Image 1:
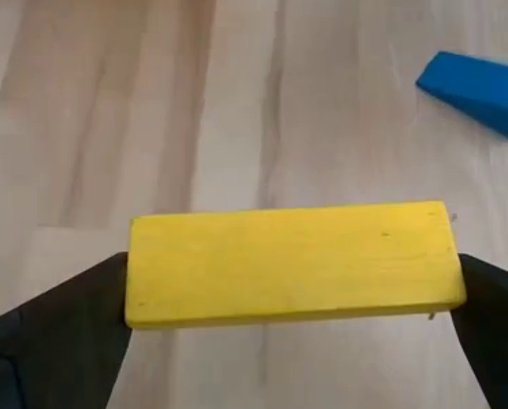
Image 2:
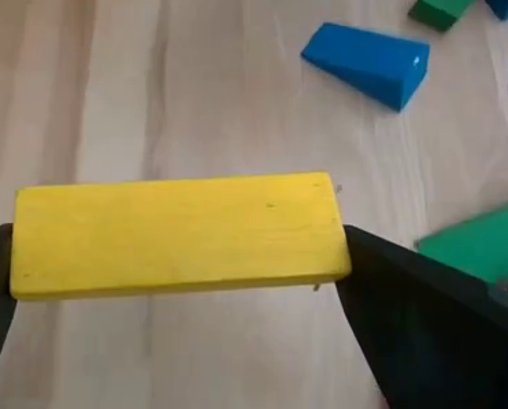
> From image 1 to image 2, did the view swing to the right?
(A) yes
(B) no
A
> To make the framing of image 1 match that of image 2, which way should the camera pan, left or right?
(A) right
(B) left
A
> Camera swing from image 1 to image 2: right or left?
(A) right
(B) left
A
